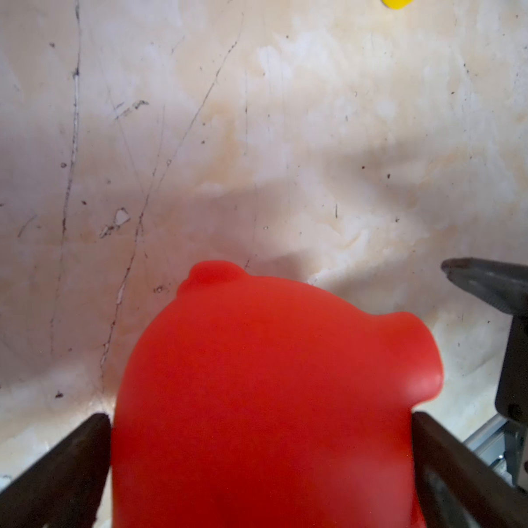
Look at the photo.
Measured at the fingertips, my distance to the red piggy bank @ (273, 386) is 2.7 cm.
